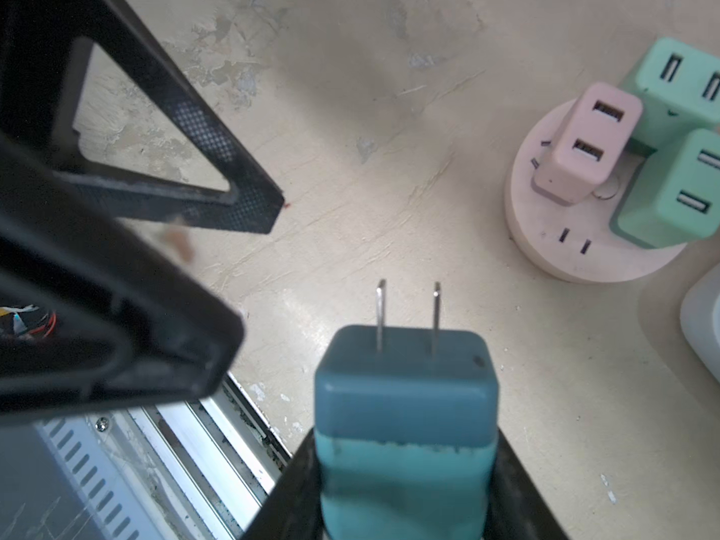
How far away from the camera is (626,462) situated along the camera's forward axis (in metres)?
0.188

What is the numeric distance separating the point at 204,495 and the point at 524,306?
0.839 ft

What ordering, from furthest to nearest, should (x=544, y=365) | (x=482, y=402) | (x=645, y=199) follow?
(x=544, y=365), (x=645, y=199), (x=482, y=402)

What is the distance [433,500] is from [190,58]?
0.330 meters

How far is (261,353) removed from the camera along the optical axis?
256 mm

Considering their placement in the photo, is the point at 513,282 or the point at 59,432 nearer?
the point at 513,282

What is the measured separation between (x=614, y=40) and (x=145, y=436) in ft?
1.374

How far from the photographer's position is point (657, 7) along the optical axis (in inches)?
7.51

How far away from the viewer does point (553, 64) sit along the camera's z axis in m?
0.207

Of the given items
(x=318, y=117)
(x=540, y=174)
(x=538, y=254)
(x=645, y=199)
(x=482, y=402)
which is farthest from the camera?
(x=318, y=117)

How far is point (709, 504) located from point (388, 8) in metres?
0.359

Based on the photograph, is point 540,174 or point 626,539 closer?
point 540,174

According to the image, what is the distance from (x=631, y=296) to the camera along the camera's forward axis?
0.620 ft

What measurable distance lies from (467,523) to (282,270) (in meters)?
0.202

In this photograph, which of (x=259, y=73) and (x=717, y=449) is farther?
(x=259, y=73)

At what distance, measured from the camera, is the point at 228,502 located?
0.851 feet

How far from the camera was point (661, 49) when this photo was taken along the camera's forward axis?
12.8 centimetres

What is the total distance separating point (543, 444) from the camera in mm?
201

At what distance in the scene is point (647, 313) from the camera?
18.6 centimetres

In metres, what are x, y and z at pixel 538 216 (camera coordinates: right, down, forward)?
(0.101, -0.028, 0.180)

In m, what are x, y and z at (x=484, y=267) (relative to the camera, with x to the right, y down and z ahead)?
(0.082, -0.002, 0.215)

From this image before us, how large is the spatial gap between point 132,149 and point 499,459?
1.090 ft

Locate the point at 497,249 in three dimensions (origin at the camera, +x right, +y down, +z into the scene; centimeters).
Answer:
(9.0, -1.3, 21.3)
